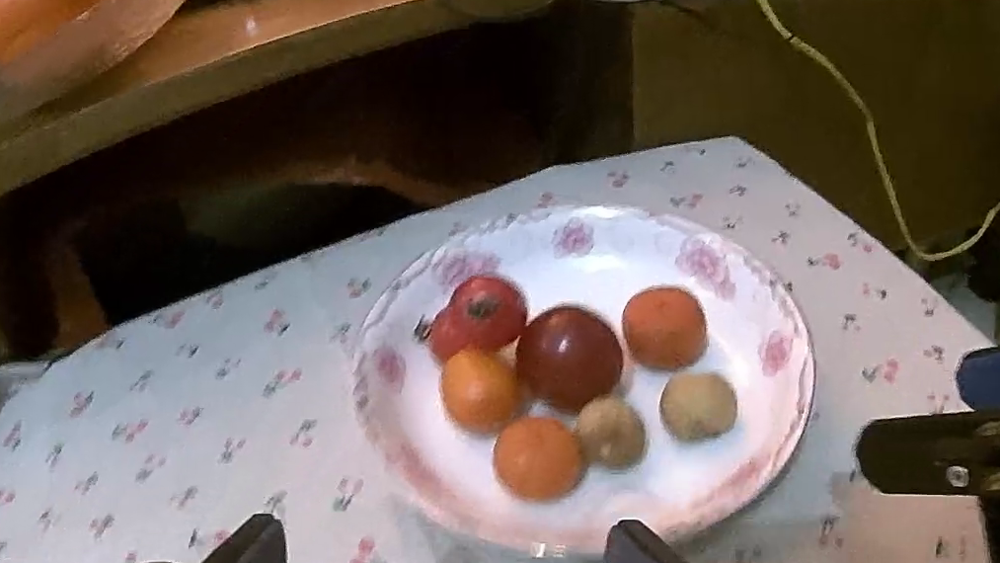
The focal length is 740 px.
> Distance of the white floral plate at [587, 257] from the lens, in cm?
33.6 centimetres
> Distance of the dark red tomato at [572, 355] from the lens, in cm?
26.6 centimetres
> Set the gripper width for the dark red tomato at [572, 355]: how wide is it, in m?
0.039 metres
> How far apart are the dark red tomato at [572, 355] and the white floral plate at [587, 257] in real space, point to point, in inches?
3.4 inches
